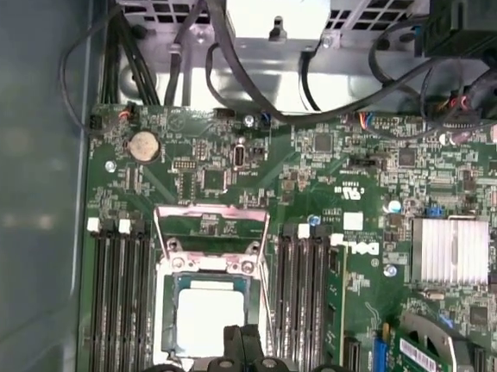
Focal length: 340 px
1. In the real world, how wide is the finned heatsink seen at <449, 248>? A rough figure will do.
I'd put it at 5 cm.
